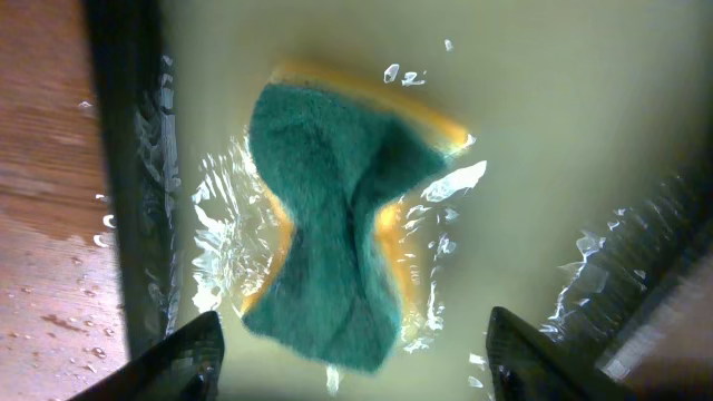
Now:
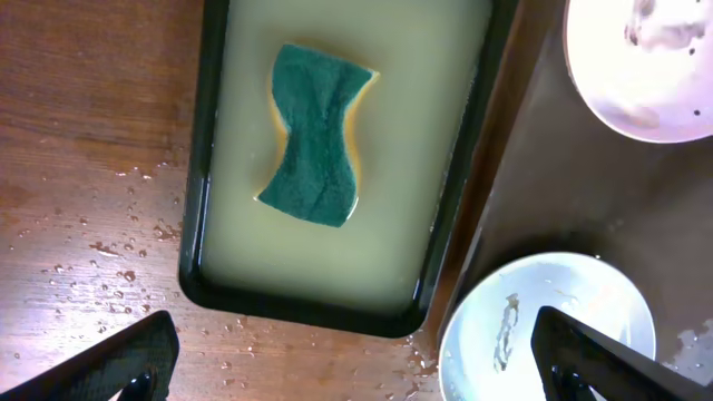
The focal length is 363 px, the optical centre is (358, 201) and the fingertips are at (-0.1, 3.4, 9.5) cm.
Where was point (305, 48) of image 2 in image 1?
[315, 89]
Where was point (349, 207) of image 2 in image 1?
[388, 346]
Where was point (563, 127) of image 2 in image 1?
out of view
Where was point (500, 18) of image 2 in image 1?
out of view
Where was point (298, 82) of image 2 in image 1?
[301, 161]
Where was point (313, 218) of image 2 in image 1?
[330, 358]
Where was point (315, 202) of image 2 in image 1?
[334, 336]
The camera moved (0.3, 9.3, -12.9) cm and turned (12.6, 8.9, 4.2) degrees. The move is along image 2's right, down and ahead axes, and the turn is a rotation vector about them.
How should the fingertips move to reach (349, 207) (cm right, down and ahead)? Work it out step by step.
Same point in image 1: (388, 346)
Lens distortion: small
Corrected for the turn = (388, 346) rotated by (-12.6, -8.9, -4.2) degrees = (347, 448)
Disparity in y = 448 − 207 = 241 px
Pixels from centre = 448 − 201 = 247 px
Depth = (focal length × move down − pixels from centre × move ahead) ÷ disparity = (363 × 9.3 − 247 × (-12.9)) ÷ 241 = (3375.9 − (-3186.3)) ÷ 241 = 6562.2 ÷ 241 = 27.2 cm
Right of the camera = (x − centre x) × depth ÷ focal length = (349 − 358) × 27.2 ÷ 363 = -0.7 cm
Down from the camera = (y − centre y) × depth ÷ focal length = (207 − 201) × 27.2 ÷ 363 = 0.4 cm
From the fingertips = (right, down, depth) − fingertips = (-0.7, 0.4, 27.2) − (-0.1, 3.4, 9.5) = (-0.6, -3.0, 17.7) cm
Would the fingertips close on that exact spot? no
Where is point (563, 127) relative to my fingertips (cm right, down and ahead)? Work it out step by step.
Same point in image 1: out of view, so can't triangulate
Depth by eye ≈ 28.6 cm
Right of the camera ≈ 16.3 cm
Down from the camera ≈ -5.9 cm
From the fingertips = (right, down, depth) − fingertips = (16.3, -5.9, 28.6) − (-0.1, 3.4, 9.5) = (16.4, -9.3, 19.1) cm
Would the fingertips close on that exact spot? no
